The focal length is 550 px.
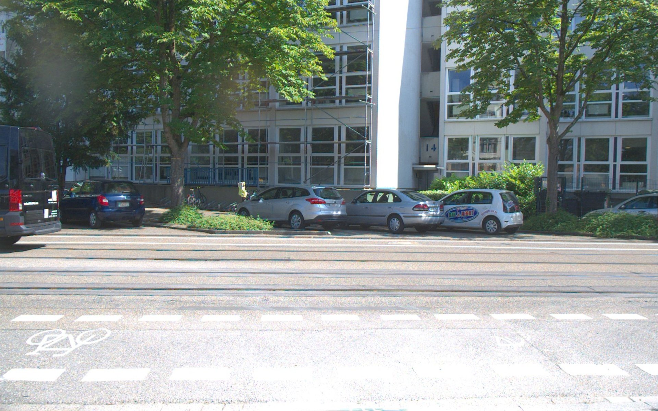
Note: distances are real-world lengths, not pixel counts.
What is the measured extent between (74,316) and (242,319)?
2.04m

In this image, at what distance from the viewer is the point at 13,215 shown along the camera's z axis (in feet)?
36.1

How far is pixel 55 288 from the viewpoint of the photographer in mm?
8079

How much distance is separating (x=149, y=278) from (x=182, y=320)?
109 inches

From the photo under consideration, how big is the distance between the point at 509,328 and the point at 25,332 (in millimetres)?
5299

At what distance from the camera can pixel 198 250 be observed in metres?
12.7

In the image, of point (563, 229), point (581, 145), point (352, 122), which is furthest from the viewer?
point (581, 145)

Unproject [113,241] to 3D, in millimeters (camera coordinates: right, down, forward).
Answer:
(-5814, 997, 14563)

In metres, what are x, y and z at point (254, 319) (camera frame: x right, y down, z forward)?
(-0.95, 1.33, 6.58)

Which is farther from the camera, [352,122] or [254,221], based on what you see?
[352,122]

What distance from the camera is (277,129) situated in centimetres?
2833

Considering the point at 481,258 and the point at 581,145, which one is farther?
the point at 581,145

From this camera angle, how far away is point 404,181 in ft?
101

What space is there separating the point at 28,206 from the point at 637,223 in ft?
57.2

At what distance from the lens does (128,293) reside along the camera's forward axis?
7.72m

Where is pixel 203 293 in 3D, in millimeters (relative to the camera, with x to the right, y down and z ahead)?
(-1876, 1247, 7909)

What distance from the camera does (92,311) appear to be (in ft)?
22.3

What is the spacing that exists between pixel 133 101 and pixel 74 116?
226 cm

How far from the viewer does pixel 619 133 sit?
30.0 meters

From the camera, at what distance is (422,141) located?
109 feet

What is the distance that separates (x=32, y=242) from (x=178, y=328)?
8.64 meters

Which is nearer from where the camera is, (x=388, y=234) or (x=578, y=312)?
(x=578, y=312)

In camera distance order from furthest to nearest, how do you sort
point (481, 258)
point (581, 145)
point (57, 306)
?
point (581, 145), point (481, 258), point (57, 306)
